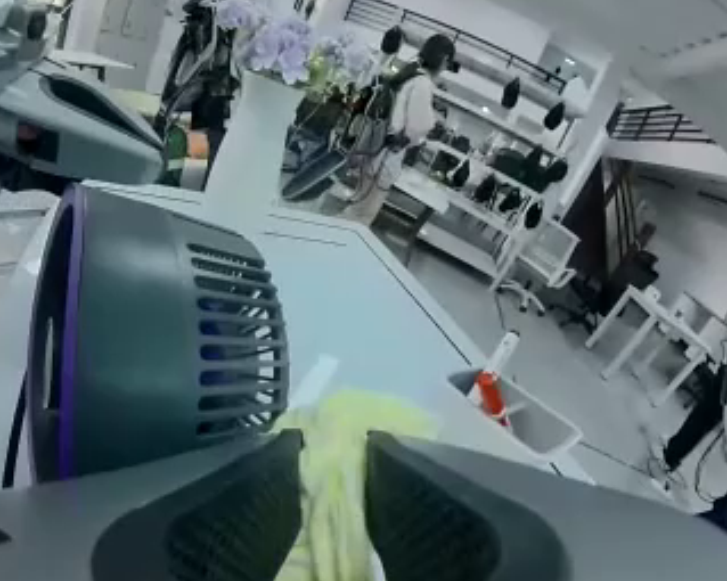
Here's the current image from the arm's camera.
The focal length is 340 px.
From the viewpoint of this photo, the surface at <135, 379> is 8 cm away.
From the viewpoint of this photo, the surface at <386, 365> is 42 cm away.
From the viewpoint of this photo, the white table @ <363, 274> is 60 cm away.
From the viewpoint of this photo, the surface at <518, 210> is 315 cm away.
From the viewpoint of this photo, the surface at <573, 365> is 278 cm away.
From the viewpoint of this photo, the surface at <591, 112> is 285 cm away.
